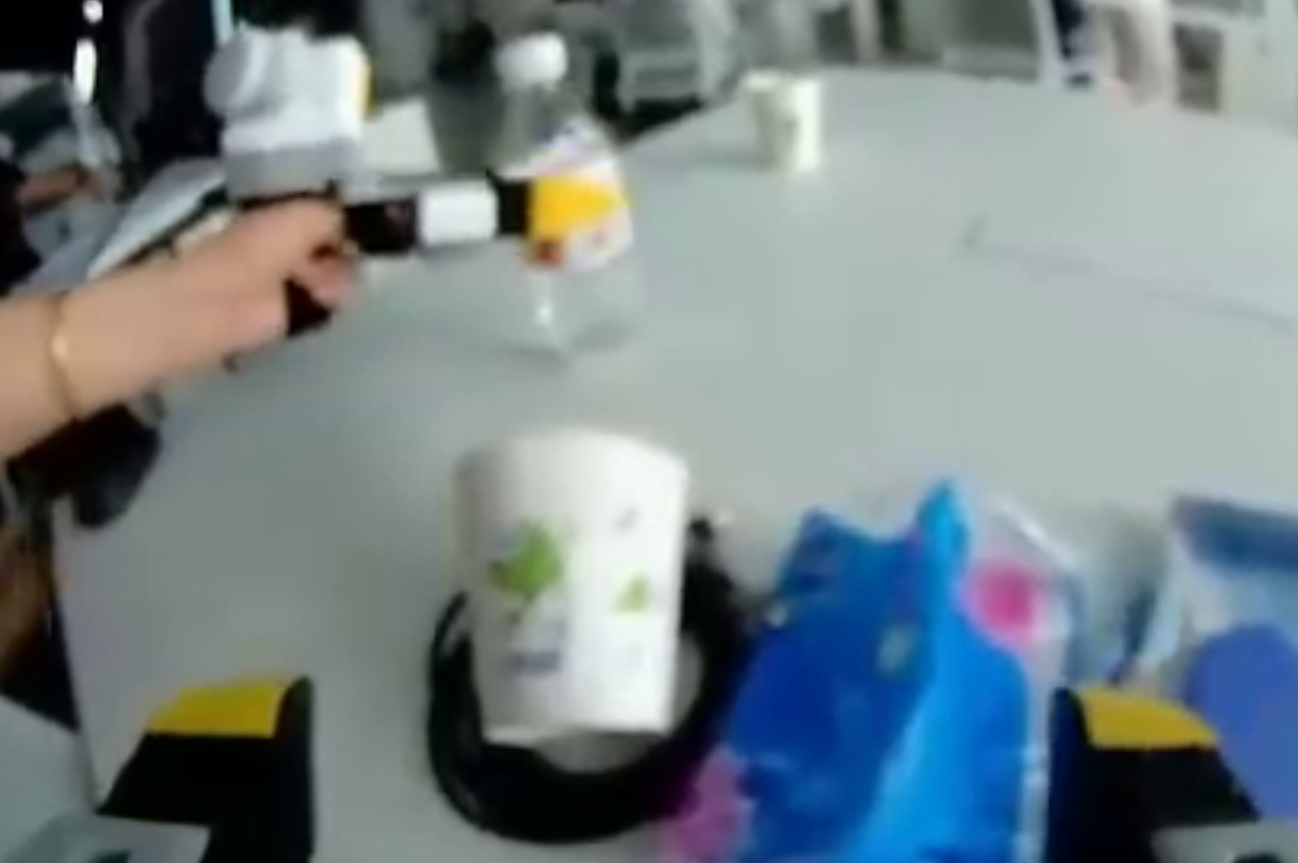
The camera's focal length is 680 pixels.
The paper cup at column 570, row 516 is approximately 5.9 cm in width.
From the viewpoint of this photo, the paper cup at column 570, row 516 is 18.0 cm away.
